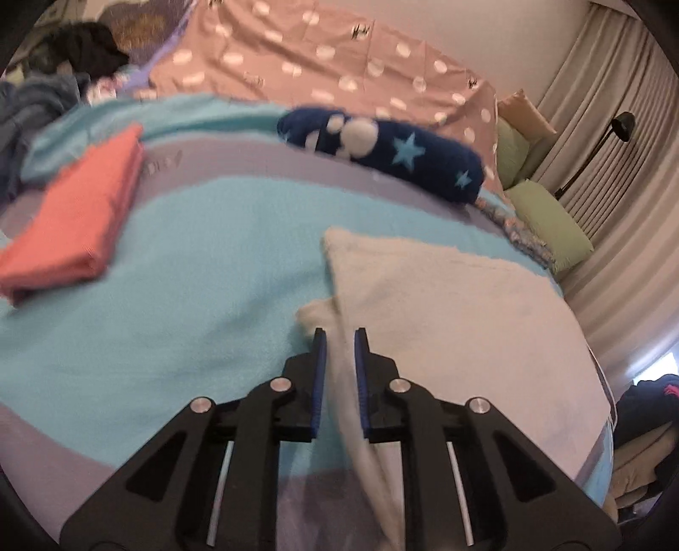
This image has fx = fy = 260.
The z-distance from the camera to the pink dotted duvet located at 340,64 is 72.9 cm.
The spot at 386,465 lies at roughly 10.5 cm from the camera.
The camera is separated from the white cloth located at 446,305 by 20.1 cm.
Out of the spot at 417,64 and the turquoise bed cover located at 191,276, the one further from the camera is the spot at 417,64.
In camera coordinates, the spot at 466,289 has a depth of 23.0 cm.
As far as I can tell, the spot at 450,102 is 87.8 cm from the camera.
The distance between the lens and the spot at 277,164 is 28.3 cm.
Of the spot at 513,187 and the spot at 223,332, the more remote from the camera is the spot at 513,187.
